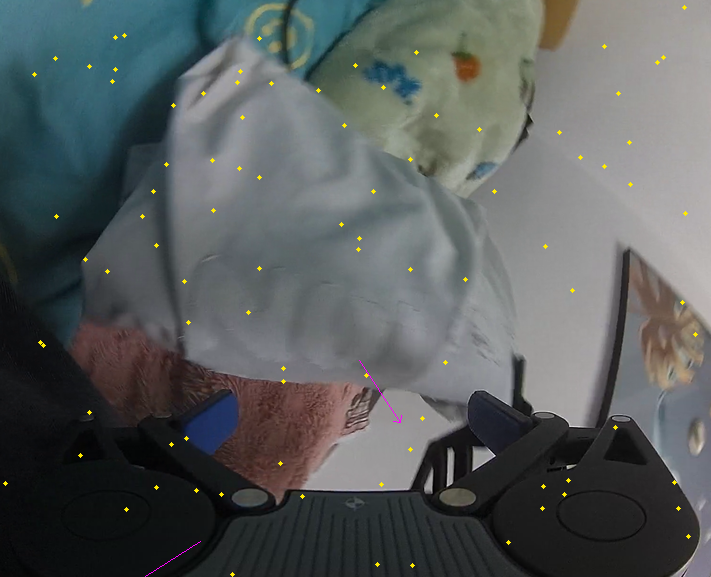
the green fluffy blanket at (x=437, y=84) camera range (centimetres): 34.2
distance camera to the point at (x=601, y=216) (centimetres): 103.7
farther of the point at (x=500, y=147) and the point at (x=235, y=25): point at (x=500, y=147)
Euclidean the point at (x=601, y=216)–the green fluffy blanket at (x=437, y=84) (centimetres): 105.2
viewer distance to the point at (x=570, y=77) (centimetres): 93.0
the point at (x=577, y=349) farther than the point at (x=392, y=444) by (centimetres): 15.9
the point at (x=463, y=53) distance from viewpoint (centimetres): 34.1
